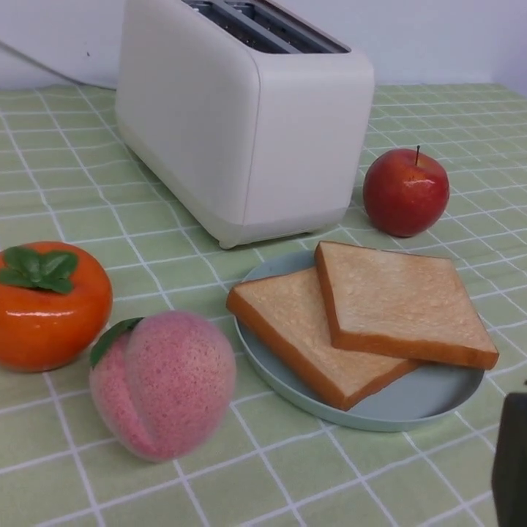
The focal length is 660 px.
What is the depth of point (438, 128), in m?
0.909
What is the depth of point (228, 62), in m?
0.464
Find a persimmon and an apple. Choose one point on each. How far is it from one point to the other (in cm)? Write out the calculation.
Persimmon: pixel (37, 293), depth ≈ 37.8 cm
Apple: pixel (405, 192), depth ≈ 59.1 cm
Gap across the image ≈ 26.0 cm
Depth gap = 59.1 - 37.8 = 21.3 cm
Straight-line distance = √(gap across the image² + depth gap²) = √(26.0² + 21.3²) = 33.6 cm
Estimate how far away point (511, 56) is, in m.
1.138
